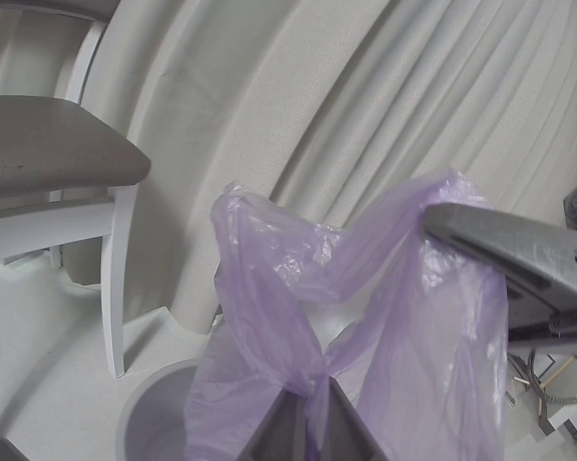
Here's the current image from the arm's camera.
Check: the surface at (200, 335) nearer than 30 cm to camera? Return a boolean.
False
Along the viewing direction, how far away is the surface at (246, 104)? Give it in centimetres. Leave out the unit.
38
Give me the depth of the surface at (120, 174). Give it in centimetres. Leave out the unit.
19
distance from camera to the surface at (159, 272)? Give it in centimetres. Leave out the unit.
48
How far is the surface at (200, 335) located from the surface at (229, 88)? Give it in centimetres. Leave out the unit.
57
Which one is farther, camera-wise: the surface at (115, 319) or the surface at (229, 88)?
surface at (229, 88)
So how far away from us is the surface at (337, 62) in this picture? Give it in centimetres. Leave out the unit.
32
